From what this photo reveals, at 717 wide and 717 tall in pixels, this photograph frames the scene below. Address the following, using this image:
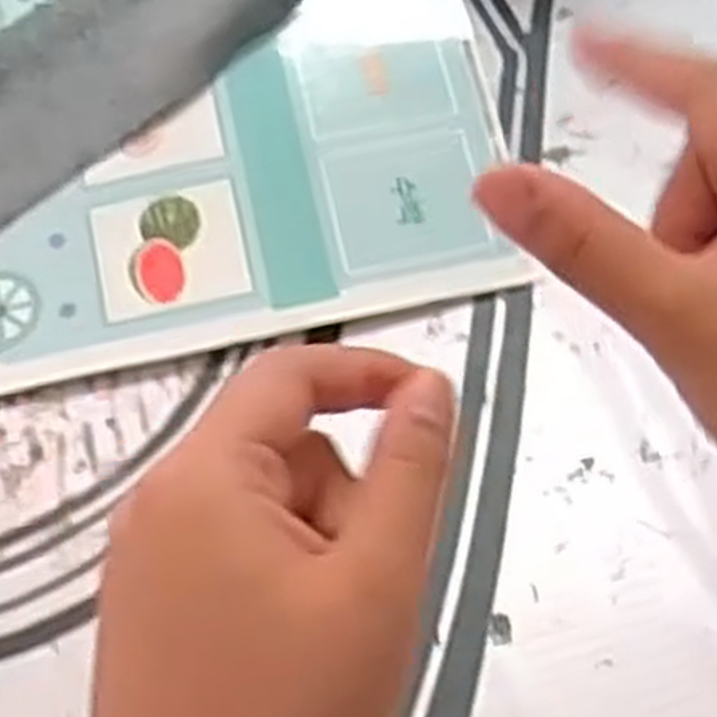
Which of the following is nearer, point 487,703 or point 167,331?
point 487,703

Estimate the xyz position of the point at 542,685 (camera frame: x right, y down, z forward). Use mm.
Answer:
(66, 117, 426)

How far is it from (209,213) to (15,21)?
15.4 centimetres

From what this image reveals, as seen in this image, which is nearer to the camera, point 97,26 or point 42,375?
point 42,375

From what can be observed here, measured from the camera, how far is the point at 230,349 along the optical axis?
551 mm

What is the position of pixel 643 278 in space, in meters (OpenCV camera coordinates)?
(0.061, -0.017, 0.256)

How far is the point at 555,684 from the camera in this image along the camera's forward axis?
425mm

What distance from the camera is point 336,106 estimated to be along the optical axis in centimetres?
59.0

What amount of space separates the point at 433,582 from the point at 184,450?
226mm

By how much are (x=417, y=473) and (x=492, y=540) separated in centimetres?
22.1

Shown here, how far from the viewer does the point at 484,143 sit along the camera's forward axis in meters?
0.581

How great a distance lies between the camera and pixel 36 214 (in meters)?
0.576

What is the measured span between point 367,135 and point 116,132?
0.119 metres

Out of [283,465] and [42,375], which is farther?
[42,375]

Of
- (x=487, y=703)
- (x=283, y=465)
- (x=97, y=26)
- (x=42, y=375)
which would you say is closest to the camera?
(x=283, y=465)

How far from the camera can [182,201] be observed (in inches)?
22.55

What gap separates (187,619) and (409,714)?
0.207 m

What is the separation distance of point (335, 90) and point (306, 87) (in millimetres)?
14

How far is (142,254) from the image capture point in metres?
0.565

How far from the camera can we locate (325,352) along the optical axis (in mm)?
273

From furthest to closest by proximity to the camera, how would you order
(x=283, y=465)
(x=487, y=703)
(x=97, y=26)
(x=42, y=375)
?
(x=97, y=26), (x=42, y=375), (x=487, y=703), (x=283, y=465)

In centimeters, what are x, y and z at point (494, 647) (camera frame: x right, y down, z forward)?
(5.0, 10.6, 43.8)

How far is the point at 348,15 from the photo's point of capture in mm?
606
